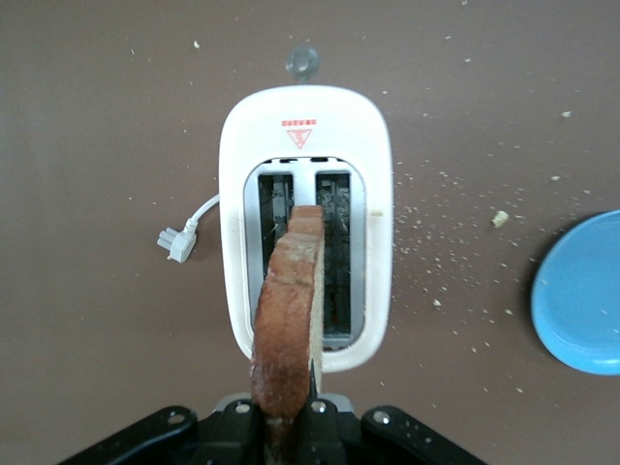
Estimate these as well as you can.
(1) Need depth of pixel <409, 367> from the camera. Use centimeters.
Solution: 47.2 cm.
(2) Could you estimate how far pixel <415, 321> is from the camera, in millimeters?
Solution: 460 mm.
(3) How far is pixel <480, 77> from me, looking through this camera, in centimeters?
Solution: 40.4 cm.
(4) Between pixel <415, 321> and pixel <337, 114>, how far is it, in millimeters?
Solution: 296 mm.
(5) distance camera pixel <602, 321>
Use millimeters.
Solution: 447 mm.
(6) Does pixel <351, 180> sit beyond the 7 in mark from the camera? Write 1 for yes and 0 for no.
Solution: 1
